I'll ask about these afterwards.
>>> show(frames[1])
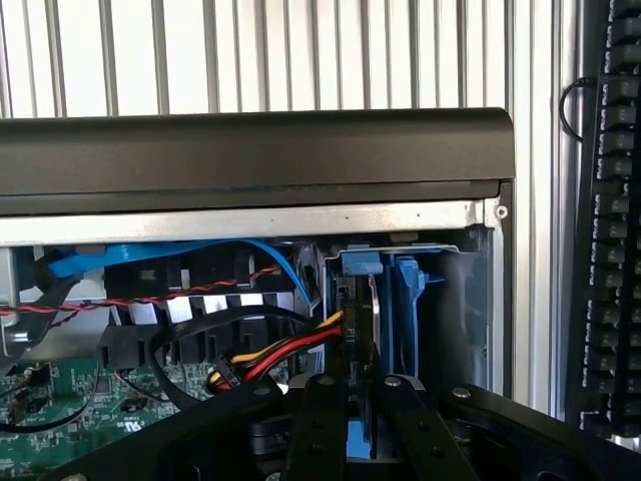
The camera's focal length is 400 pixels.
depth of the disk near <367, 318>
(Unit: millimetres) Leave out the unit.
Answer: 172
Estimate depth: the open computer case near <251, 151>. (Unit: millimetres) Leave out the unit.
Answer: 145
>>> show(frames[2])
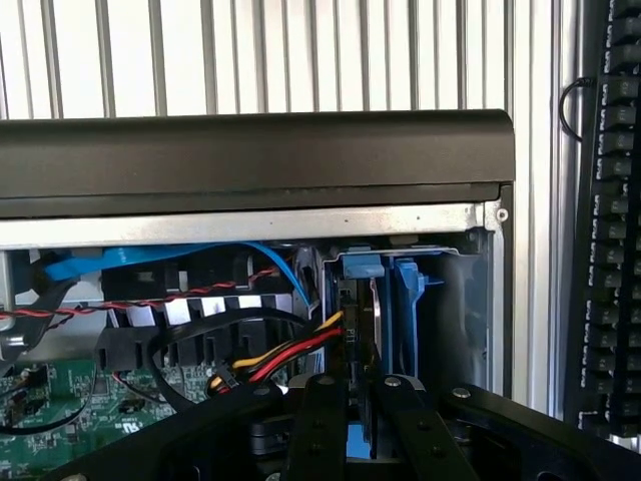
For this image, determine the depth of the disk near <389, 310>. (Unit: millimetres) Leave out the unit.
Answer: 203
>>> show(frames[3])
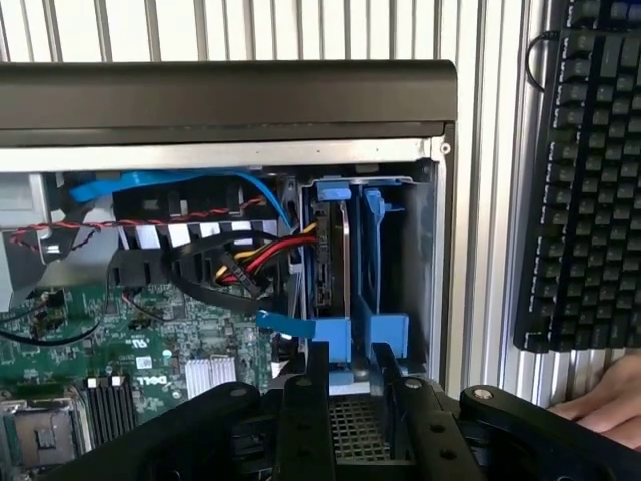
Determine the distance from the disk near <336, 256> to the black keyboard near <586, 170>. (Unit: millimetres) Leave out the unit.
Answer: 265
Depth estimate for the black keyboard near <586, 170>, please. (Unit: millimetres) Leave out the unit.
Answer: 338
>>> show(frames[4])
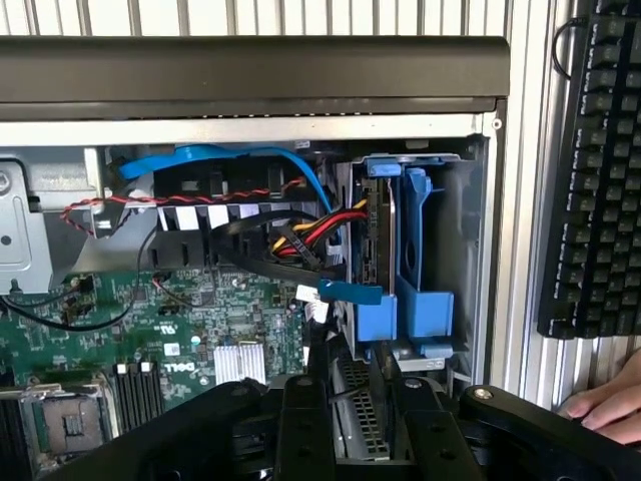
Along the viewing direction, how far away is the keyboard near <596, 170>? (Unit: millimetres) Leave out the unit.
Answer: 346
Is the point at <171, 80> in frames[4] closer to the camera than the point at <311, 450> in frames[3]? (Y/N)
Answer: N
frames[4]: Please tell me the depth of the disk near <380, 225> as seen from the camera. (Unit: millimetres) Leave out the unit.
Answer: 211
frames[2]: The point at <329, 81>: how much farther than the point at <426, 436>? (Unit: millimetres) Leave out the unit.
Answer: 234
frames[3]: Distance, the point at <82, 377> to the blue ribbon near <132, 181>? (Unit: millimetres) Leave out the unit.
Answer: 254
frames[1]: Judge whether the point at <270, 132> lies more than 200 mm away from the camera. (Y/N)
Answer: N
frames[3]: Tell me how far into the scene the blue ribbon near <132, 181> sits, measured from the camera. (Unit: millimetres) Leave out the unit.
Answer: 186
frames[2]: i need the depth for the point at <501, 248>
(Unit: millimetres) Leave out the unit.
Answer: 153
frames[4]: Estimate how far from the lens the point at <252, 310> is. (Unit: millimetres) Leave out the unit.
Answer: 351
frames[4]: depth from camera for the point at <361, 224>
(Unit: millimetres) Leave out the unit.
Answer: 210
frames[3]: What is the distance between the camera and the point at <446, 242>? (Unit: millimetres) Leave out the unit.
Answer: 198
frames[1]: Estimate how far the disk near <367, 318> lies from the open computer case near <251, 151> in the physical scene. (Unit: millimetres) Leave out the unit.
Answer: 85
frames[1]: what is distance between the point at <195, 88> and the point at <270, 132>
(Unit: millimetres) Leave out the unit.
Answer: 199
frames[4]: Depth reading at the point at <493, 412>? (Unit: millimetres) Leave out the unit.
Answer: 95
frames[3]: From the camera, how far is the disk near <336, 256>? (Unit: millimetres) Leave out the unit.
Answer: 212
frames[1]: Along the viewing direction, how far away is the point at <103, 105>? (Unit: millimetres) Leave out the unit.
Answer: 306
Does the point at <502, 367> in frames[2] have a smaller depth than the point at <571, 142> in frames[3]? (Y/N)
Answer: Y
